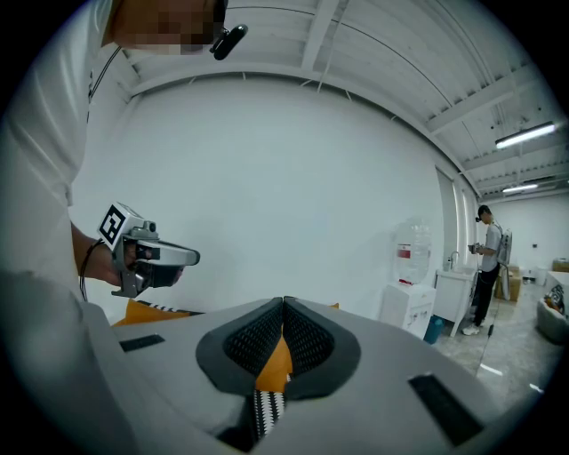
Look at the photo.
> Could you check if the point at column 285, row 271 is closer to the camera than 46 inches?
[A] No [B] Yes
[B] Yes
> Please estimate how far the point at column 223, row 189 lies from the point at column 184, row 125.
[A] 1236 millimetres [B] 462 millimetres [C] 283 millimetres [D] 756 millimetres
[D] 756 millimetres
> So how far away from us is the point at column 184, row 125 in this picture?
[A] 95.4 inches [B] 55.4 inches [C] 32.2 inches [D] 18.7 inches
[C] 32.2 inches
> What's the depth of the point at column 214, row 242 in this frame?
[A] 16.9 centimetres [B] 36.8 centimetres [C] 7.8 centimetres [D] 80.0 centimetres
[D] 80.0 centimetres
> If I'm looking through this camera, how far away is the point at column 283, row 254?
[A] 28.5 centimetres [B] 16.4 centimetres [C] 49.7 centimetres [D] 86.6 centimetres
[D] 86.6 centimetres
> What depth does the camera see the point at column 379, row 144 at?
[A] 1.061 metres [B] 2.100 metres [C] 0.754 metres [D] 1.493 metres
[A] 1.061 metres
